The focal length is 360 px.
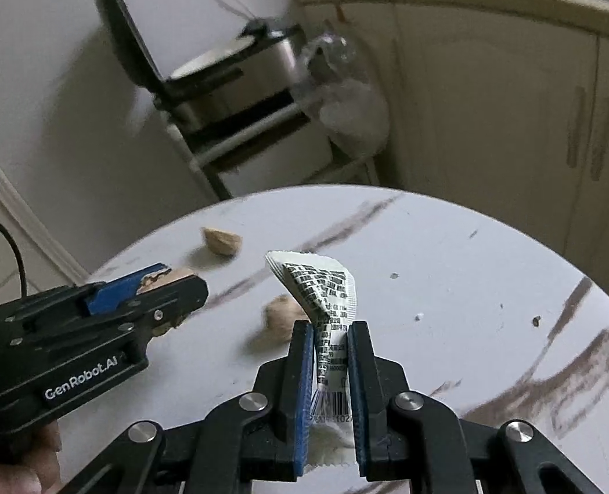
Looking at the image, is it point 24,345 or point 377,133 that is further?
point 377,133

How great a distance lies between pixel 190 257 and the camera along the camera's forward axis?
0.306m

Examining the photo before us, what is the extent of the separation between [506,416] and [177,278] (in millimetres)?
177

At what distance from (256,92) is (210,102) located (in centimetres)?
10.5

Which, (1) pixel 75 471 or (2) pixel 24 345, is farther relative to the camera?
(1) pixel 75 471

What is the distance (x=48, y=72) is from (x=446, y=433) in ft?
3.874

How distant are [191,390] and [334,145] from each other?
0.831m

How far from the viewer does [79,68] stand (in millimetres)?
797

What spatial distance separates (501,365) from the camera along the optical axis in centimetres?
15.8

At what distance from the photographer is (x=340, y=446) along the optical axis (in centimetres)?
10.4

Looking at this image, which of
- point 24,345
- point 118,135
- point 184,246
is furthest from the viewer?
point 118,135

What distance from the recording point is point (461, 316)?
0.611 feet

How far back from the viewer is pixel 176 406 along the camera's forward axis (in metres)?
0.208

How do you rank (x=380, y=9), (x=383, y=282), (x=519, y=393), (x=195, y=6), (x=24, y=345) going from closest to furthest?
(x=24, y=345), (x=519, y=393), (x=383, y=282), (x=380, y=9), (x=195, y=6)

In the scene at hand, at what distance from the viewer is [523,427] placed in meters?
0.060

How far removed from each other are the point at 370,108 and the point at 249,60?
0.915 ft

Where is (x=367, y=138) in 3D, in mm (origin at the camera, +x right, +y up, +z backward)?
(133, 233, -739)

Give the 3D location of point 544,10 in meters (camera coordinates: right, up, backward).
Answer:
(0.321, 0.326, -0.325)

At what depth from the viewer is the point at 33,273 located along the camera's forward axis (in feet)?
3.355

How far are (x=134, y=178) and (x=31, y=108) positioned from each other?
1.419ft

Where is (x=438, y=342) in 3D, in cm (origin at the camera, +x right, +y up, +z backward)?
(7.3, -5.3, -18.1)

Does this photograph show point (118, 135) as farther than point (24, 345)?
Yes

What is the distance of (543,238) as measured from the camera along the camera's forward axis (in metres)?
0.600
